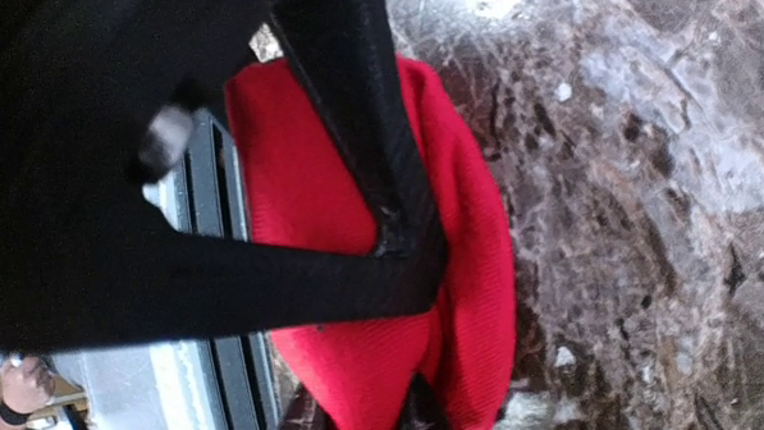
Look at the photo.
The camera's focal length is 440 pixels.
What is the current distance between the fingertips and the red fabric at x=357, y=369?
0.016 m
